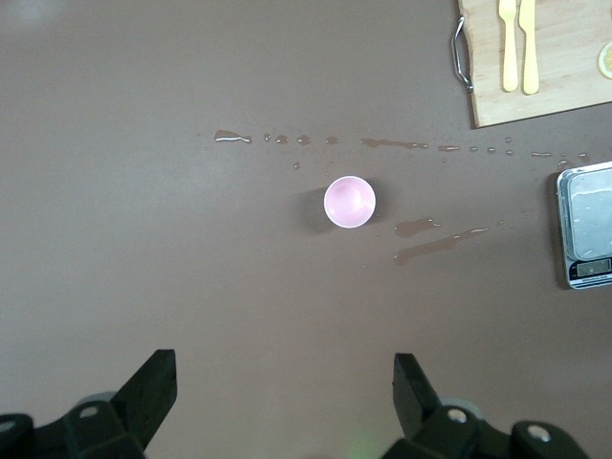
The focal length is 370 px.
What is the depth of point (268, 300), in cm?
66.5
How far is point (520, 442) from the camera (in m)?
0.09
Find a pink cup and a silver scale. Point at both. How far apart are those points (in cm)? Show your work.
Pink cup: at (349, 201), depth ~ 60.8 cm
Silver scale: at (583, 186), depth ~ 58.3 cm
Difference across the image ~ 37.1 cm
Depth difference = 60.8 - 58.3 = 2.5 cm
Distance = sqrt(difference across the image**2 + depth difference**2) = sqrt(37.1**2 + 2.5**2) = 37.2 cm
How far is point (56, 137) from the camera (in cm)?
63.4
